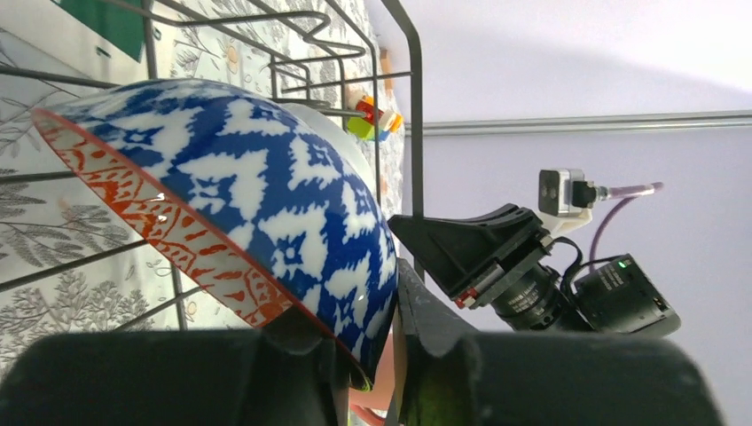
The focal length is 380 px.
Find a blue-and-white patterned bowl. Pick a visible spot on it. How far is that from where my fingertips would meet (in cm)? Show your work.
Where the fingertips would meet: pixel (372, 265), depth ≈ 14.9 cm
Blue-and-white patterned bowl: pixel (241, 194), depth ≈ 7.5 cm
Forward = object depth - fingertip depth = 7.5 - 14.9 = -7.4 cm
Right of the fingertips ≈ -2.5 cm
Down from the fingertips ≈ -2.3 cm
Total distance = √(forward² + right² + down²) = √((-7.4)² + (-2.5)² + (-2.3)²) = 8.1 cm
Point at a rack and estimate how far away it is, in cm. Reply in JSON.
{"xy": [283, 62], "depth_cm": 30.1}
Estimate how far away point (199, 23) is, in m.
0.216
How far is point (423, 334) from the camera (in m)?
0.074
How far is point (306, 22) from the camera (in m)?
0.370
